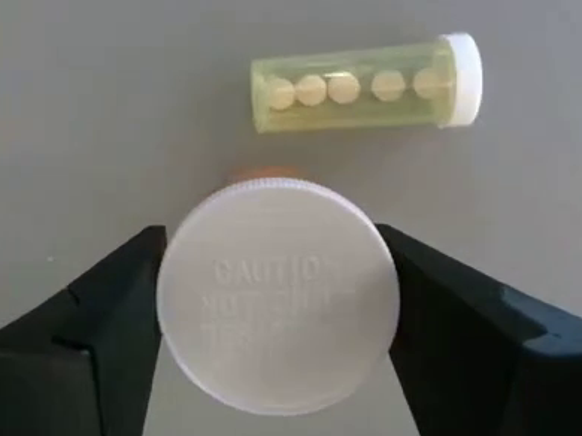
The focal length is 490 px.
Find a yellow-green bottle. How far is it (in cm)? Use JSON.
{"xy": [409, 84], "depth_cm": 13.1}
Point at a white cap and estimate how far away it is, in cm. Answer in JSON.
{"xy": [469, 79], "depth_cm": 12.8}
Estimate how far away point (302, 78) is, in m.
0.135
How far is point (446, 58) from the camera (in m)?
0.131
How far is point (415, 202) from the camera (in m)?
0.154
